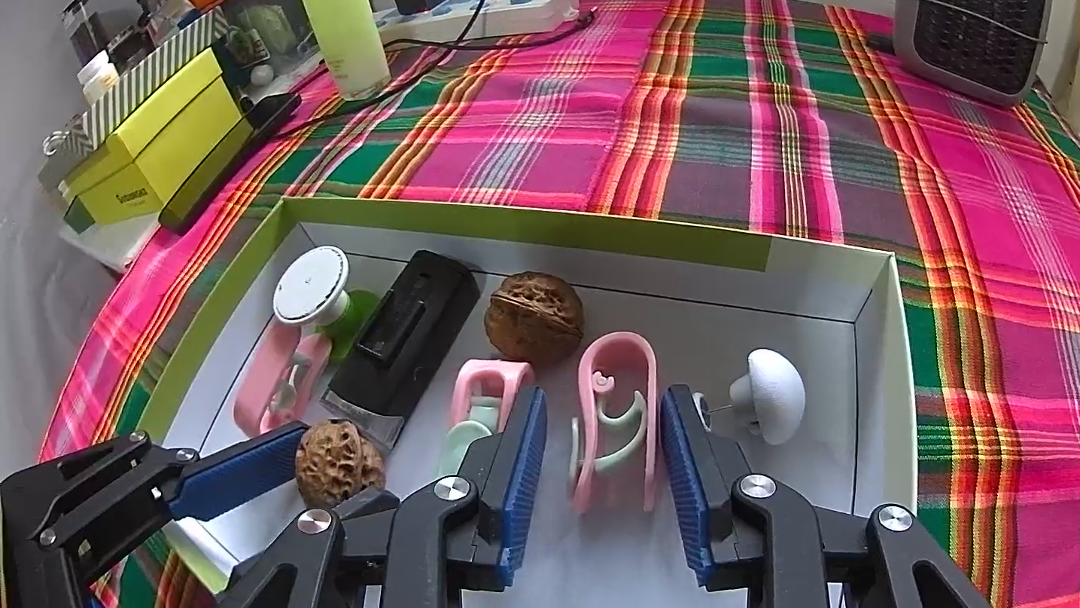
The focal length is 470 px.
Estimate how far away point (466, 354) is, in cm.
15.3
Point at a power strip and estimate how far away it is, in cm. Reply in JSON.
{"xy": [536, 7], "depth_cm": 32.1}
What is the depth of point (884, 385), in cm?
10.5
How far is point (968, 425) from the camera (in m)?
0.11
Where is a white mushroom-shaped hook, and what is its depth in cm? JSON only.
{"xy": [767, 398], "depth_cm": 10.7}
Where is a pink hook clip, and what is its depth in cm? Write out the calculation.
Location: (621, 350)
Edge pixels: (581, 421), (655, 423)
Size in the image = √((655 − 581)² + (423 − 421)²) = 74 px
True size ≈ 1.9 cm
Distance = focal length × true size / size in the image = 470 × 1.9 / 74 = 12.1 cm
